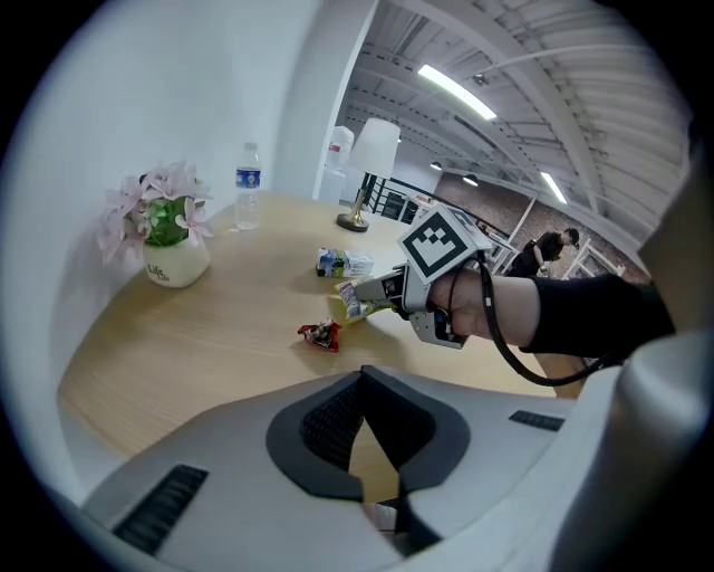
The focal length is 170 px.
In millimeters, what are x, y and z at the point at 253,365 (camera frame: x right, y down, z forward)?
(-132, 105, 175)

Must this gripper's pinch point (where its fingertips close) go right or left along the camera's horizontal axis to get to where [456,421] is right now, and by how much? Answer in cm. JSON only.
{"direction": "right", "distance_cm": 2.6}

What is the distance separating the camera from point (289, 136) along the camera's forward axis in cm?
79.9

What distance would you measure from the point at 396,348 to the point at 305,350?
145mm

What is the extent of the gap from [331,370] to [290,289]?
0.534 feet

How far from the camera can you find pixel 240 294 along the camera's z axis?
249 millimetres

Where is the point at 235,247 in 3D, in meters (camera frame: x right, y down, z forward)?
(-0.291, -0.079, 0.338)

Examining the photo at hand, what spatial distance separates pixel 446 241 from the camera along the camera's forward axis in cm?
14.8

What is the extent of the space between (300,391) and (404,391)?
0.050 m

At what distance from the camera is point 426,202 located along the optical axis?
2.847m

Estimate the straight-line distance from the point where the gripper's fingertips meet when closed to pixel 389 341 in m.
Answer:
0.172

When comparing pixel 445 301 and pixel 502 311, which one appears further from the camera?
pixel 445 301

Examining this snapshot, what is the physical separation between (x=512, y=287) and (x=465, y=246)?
0.216ft

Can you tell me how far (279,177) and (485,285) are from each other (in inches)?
49.22

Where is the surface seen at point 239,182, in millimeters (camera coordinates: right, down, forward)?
(-296, -241, 324)

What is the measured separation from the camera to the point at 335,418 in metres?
0.068

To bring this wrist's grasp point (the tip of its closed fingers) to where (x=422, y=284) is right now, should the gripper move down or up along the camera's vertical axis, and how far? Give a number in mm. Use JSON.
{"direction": "up", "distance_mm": 50}

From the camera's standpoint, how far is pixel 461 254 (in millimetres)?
138

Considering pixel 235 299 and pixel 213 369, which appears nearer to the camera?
pixel 213 369

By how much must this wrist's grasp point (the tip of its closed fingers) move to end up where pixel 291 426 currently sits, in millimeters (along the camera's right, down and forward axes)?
(-32, -2, -64)

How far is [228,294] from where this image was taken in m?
0.239

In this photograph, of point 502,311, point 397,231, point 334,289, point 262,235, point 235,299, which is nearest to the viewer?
point 502,311

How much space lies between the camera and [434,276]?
0.510ft

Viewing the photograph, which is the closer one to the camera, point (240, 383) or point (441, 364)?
point (240, 383)

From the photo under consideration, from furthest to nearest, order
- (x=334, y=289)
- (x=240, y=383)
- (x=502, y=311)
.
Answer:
(x=334, y=289), (x=240, y=383), (x=502, y=311)

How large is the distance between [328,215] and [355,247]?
10.62 inches

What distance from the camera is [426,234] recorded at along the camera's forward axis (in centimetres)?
16.2
